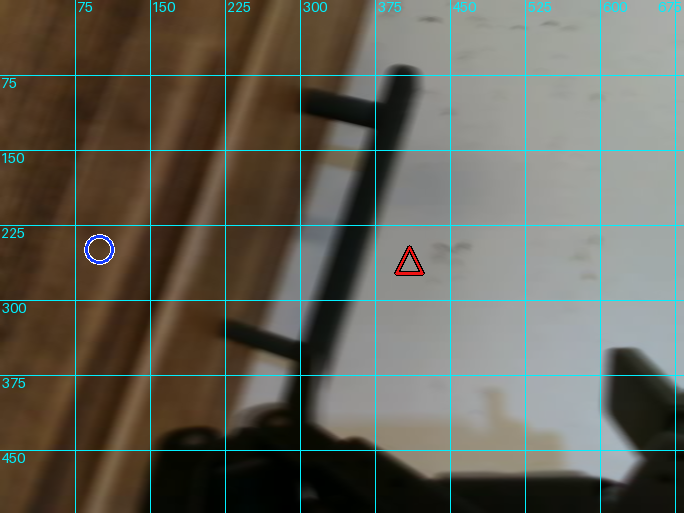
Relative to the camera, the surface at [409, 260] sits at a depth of 37.8 centimetres.
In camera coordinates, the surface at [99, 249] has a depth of 26.5 centimetres.
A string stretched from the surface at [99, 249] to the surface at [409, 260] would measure 17.8 centimetres.
